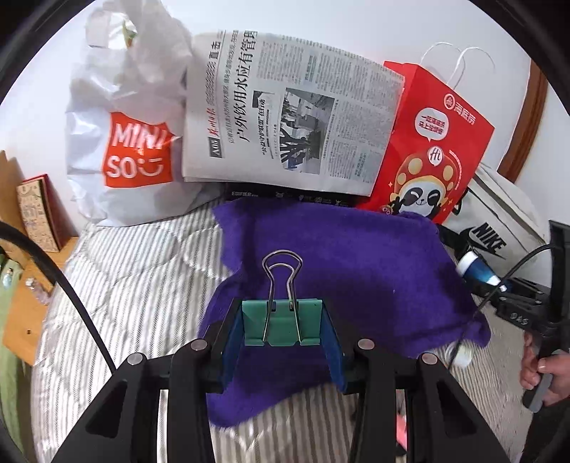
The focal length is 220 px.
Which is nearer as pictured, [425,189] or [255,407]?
[255,407]

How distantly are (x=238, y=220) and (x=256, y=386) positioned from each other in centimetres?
17.4

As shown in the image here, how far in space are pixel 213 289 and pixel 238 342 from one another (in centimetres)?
13.8

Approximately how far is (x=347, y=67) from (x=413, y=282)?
30.0 centimetres

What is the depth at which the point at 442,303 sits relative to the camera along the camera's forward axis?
0.25 meters

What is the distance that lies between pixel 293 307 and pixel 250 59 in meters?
0.25

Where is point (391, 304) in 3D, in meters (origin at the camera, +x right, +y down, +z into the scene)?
(0.136, 0.070, 0.239)

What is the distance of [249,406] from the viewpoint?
14.1cm

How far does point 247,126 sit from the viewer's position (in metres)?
0.20

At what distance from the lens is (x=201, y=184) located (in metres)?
0.27

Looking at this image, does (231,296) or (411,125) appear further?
(411,125)

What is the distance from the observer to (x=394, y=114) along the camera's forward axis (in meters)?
0.23

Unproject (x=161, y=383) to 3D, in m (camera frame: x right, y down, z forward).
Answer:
(-0.044, 0.051, 0.061)

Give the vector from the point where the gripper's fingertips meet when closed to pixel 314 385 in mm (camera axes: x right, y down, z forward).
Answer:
(29, 87, 33)

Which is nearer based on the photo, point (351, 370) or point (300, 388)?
point (351, 370)

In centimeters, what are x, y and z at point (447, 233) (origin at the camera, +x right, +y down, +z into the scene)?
(35.1, -3.0, 36.3)

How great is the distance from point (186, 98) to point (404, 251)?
14.09 inches

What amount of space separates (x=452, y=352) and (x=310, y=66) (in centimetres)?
40.0

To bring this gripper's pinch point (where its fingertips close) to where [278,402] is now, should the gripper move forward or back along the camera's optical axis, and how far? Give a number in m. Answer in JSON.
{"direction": "forward", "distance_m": 0.023}

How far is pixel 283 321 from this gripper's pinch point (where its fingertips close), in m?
0.03

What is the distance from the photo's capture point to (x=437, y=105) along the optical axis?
0.21 metres

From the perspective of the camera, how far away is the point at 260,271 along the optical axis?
23.6cm

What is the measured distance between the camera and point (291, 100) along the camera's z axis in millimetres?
212

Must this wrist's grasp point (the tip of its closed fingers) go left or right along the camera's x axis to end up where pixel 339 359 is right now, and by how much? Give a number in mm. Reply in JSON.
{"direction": "right", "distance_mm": 21}

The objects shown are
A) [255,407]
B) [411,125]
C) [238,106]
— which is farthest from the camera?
[411,125]

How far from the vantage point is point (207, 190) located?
29.2 centimetres

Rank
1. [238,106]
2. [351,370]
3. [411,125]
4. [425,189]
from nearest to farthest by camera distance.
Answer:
[351,370]
[238,106]
[411,125]
[425,189]
